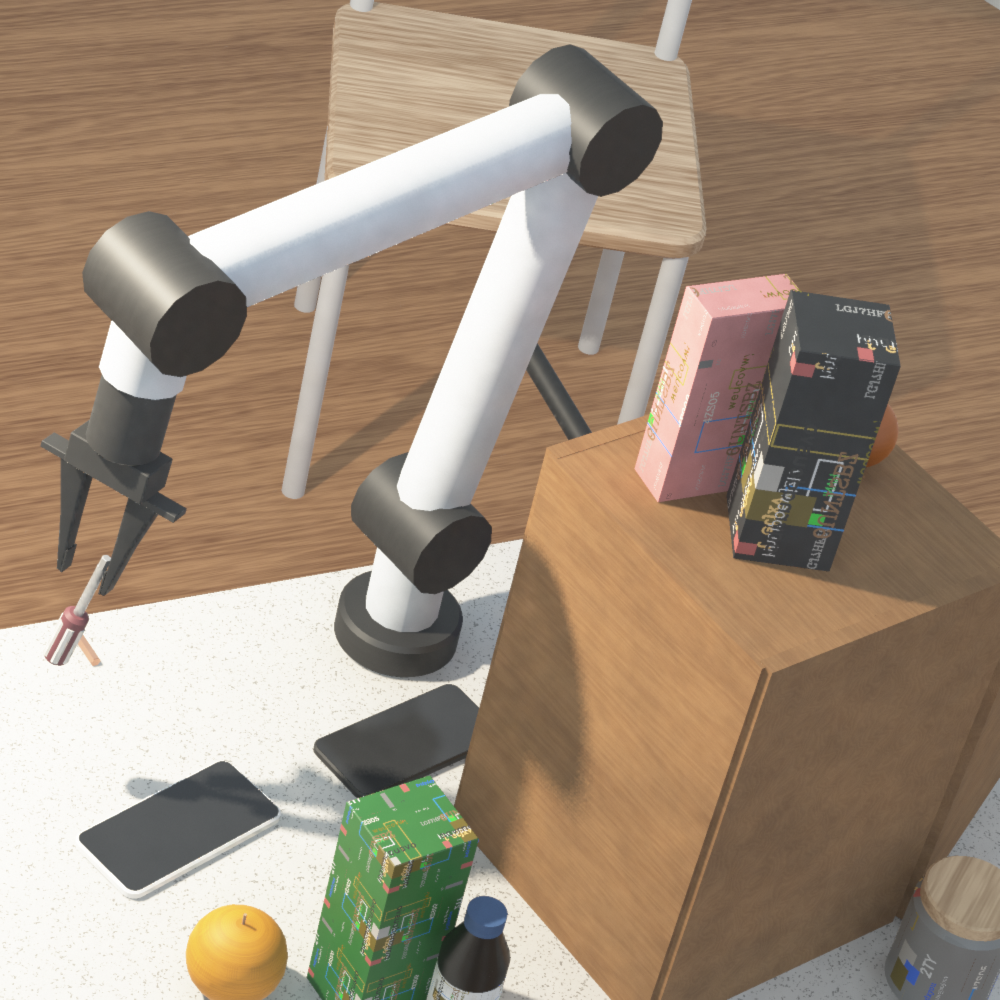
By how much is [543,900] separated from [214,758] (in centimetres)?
29.6

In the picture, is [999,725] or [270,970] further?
[999,725]

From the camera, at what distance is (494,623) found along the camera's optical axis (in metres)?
2.679

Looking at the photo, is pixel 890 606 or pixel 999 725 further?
pixel 999 725

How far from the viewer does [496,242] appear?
2.409 metres

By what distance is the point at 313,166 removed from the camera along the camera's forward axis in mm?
4270

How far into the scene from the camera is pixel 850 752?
7.399 feet

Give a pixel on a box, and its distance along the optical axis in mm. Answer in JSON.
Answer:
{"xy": [391, 894], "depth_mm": 2189}

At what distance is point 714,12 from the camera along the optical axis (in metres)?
4.811

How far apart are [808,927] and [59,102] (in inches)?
88.15

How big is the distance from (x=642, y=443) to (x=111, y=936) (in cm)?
55.2

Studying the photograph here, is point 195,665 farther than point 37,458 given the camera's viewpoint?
No

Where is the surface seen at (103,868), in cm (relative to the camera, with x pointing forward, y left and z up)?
(236.5, 30.6, -28.4)

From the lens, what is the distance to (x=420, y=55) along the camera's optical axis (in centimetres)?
366.8

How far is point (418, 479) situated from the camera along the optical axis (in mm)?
2508

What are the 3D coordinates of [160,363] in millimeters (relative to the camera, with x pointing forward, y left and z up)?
(2152, 238, 96)

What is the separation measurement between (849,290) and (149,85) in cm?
103.1

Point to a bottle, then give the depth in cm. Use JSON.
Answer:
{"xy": [473, 955], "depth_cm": 221.8}

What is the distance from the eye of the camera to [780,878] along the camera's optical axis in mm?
2317
